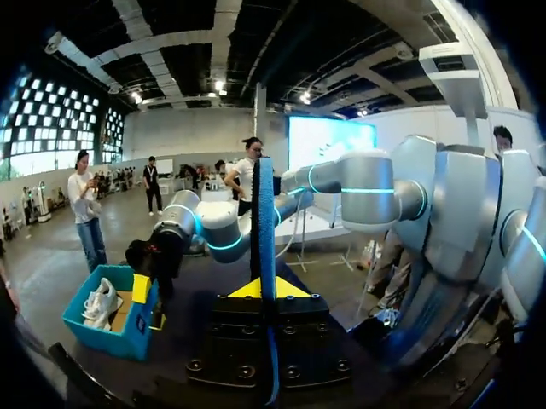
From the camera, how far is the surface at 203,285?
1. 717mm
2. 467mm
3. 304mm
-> 1
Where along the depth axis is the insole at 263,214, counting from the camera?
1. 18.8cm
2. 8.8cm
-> 2
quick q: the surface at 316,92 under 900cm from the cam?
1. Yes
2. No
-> 1
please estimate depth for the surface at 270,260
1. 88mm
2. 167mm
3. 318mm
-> 1
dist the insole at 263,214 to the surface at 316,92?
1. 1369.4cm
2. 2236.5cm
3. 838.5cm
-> 3
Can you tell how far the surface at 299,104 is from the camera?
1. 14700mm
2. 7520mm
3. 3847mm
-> 2
